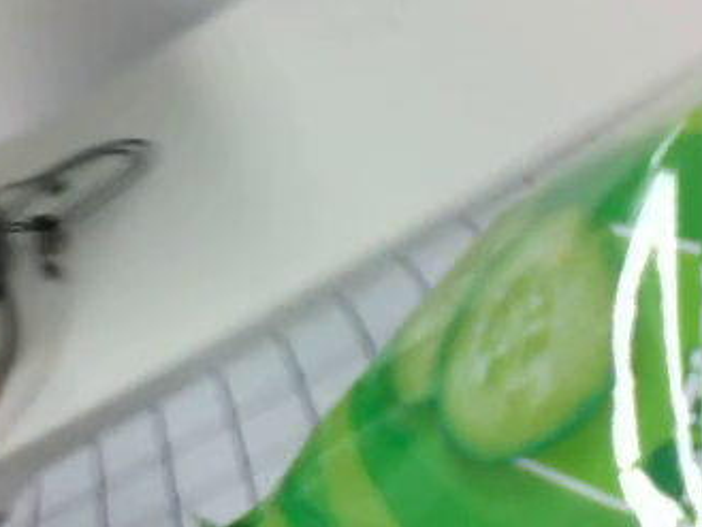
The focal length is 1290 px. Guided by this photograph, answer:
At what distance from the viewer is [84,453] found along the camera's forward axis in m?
0.690

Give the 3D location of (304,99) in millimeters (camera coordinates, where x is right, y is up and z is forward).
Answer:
(-35, 123, 977)

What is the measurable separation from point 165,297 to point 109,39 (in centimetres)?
63.6

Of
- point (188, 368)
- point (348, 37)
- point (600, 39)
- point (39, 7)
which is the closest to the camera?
point (188, 368)

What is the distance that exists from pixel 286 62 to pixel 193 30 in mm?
220

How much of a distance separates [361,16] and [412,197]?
340 millimetres

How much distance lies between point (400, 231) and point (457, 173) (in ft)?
0.177

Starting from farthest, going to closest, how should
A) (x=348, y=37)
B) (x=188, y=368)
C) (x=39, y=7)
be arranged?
(x=39, y=7) → (x=348, y=37) → (x=188, y=368)

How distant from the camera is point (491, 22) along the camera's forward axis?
93.0 cm

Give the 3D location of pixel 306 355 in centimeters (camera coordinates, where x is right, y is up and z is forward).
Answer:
(-2.3, -4.8, 67.1)

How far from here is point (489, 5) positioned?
3.145ft

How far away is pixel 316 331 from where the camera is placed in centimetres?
68.7

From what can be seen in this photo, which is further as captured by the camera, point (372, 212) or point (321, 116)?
point (321, 116)

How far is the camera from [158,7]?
1366mm

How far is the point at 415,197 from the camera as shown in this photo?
767mm

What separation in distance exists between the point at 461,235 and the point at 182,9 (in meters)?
0.748

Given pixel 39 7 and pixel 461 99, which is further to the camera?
pixel 39 7

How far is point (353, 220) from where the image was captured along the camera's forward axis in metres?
0.781

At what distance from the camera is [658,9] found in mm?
826

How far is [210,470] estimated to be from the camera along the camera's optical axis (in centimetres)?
62.3

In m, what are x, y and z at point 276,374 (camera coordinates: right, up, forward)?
(-0.038, -0.058, 0.668)

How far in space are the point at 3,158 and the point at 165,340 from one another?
1.659ft

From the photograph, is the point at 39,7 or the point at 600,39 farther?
the point at 39,7
